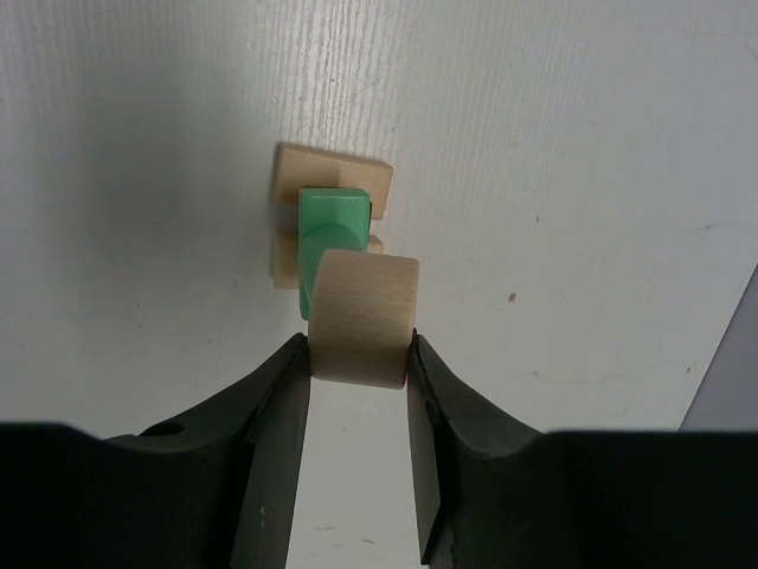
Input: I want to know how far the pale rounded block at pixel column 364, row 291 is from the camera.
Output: Roughly 13.7 cm.
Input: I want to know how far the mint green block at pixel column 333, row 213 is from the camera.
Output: Roughly 20.2 cm.
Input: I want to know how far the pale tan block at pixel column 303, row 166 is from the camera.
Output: Roughly 23.5 cm.
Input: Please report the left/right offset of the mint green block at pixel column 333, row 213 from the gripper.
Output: 1.4 cm left.
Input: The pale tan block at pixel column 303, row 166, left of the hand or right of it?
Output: Left.
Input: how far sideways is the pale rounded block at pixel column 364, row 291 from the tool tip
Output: 0.2 cm right.
